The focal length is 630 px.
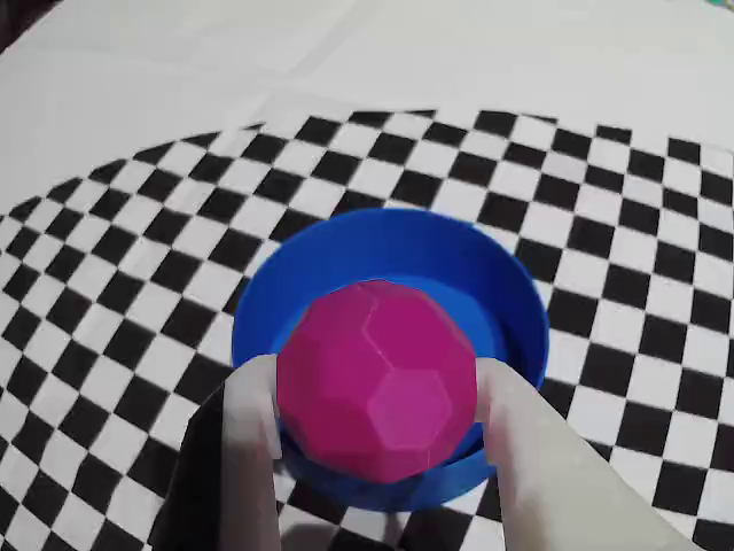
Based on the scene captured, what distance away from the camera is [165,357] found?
23.5cm

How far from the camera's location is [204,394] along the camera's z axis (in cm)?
22.6

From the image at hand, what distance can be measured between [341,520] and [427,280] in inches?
4.10

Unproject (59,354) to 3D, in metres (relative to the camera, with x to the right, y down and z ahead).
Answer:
(-0.156, 0.037, 0.234)

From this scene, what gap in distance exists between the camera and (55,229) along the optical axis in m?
0.278

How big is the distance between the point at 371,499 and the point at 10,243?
24.0 cm

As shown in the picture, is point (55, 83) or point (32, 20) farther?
point (32, 20)

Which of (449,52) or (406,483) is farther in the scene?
(449,52)

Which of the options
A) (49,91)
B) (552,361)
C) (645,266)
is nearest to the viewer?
(552,361)

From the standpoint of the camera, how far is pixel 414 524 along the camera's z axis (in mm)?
197

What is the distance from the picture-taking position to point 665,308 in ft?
0.799

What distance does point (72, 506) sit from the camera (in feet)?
0.635

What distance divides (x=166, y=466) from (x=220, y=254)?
100 mm

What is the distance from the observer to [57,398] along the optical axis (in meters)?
0.221

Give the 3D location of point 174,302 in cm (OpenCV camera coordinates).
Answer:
(-10.1, 1.3, 25.1)

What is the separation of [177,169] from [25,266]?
0.099 m

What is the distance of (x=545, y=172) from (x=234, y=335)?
16.8 centimetres

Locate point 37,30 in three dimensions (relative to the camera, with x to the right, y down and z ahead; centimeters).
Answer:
(-34.0, -21.8, 42.6)

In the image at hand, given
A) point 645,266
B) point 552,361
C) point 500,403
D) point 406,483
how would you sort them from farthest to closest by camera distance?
point 645,266, point 552,361, point 406,483, point 500,403

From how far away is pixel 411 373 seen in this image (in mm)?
101

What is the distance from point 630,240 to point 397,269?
0.104 meters

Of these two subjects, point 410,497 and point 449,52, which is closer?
point 410,497

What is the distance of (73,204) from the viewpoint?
28.8 cm
